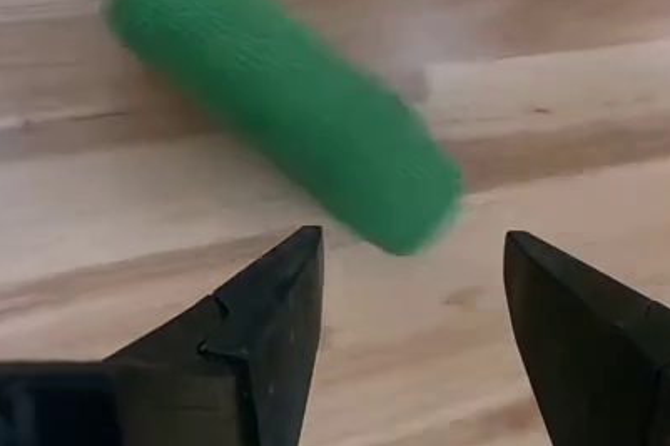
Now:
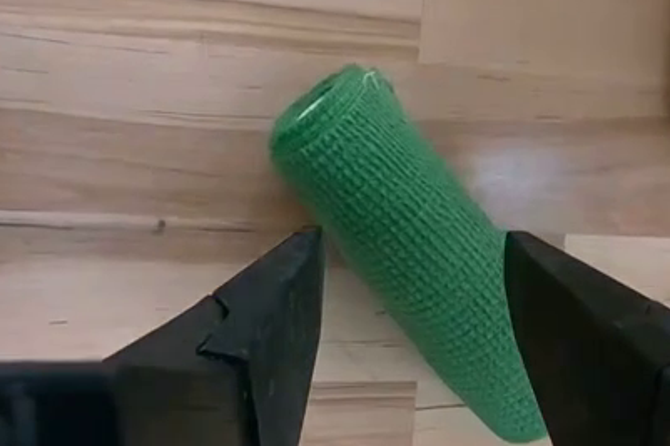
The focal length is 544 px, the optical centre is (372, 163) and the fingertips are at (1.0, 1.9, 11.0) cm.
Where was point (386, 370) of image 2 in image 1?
[278, 218]
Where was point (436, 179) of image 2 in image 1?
[293, 38]
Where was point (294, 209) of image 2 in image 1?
[161, 85]
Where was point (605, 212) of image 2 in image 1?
[461, 42]
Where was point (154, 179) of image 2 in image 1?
[8, 78]
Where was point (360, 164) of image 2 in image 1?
[216, 35]
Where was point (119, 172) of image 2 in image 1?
out of view
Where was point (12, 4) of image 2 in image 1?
out of view
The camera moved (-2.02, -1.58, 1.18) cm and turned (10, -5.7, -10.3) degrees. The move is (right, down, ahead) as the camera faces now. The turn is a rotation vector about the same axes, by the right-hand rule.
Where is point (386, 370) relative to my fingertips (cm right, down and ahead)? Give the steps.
Same point in image 1: (278, 218)
Lens distortion: small
Corrected for the turn = (278, 218) rotated by (-10, 5.7, 10.3) degrees = (314, 301)
Disparity in x = 314 - 386 = -72 px
Pixels from centre = 314 - 372 = -58 px
Depth = (focal length * move right - pixels from centre * move ahead) / disparity = (544 * (-2.02) - (-58) * 1.18) / (-72) = (-1098.88 - (-68.44)) / (-72) = -1030.44 / (-72) = 14.3 cm
Right of the camera = (x - centre x) * depth / focal length = (386 - 372) * 14.3 / 544 = 0.4 cm
Down from the camera = (y - centre y) * depth / focal length = (370 - 163) * 14.3 / 544 = 5.4 cm
From the fingertips = (right, down, depth) - fingertips = (0.4, 5.4, 14.3) - (1.0, 1.9, 11.0) = (-0.6, 3.5, 3.3) cm
If I closed now, would that point be between the fingertips? no
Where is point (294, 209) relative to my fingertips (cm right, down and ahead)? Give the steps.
Same point in image 1: (161, 85)
Lens distortion: small
Corrected for the turn = (161, 85) rotated by (-10, 5.7, 10.3) degrees = (232, 151)
Disparity in x = 232 - 294 = -62 px
Pixels from centre = 232 - 372 = -140 px
Depth = (focal length * move right - pixels from centre * move ahead) / disparity = (544 * (-2.02) - (-140) * 1.18) / (-62) = (-1098.88 - (-165.2)) / (-62) = -933.68 / (-62) = 15.1 cm
Right of the camera = (x - centre x) * depth / focal length = (294 - 372) * 15.1 / 544 = -2.2 cm
Down from the camera = (y - centre y) * depth / focal length = (209 - 163) * 15.1 / 544 = 1.3 cm
From the fingertips = (right, down, depth) - fingertips = (-2.2, 1.3, 15.1) - (1.0, 1.9, 11.0) = (-3.2, -0.6, 4.1) cm
If I closed now, would that point be between the fingertips? no
